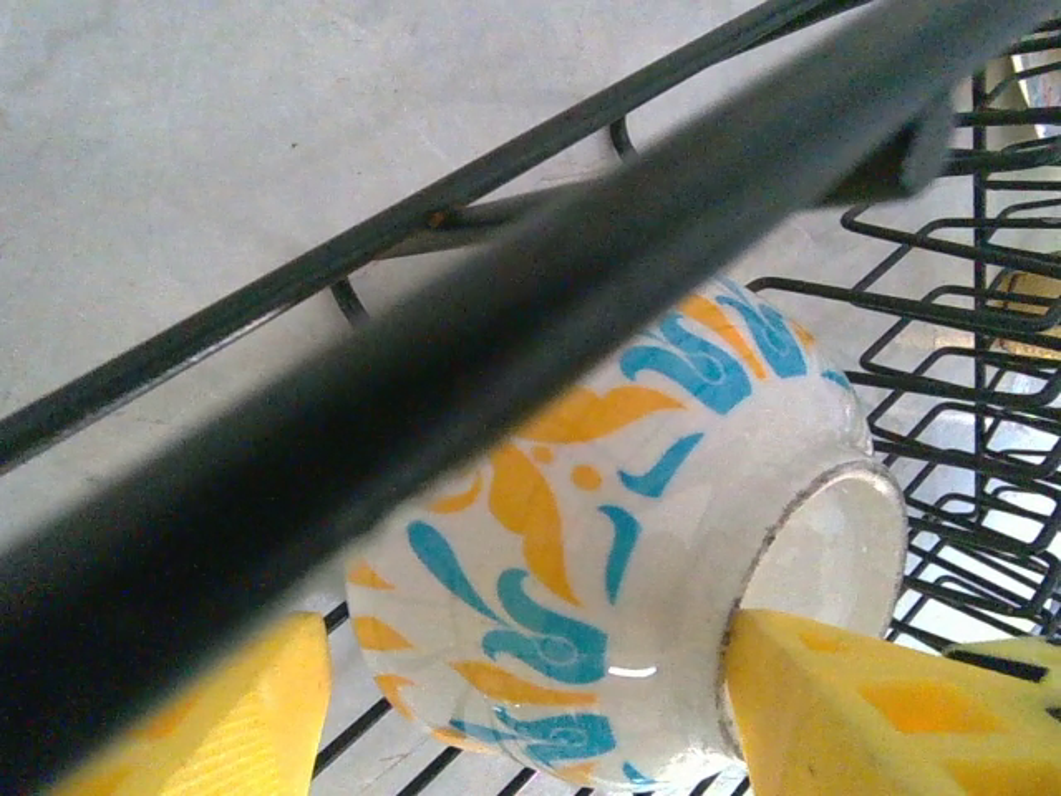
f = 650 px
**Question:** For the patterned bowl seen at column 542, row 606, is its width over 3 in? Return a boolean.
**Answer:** False

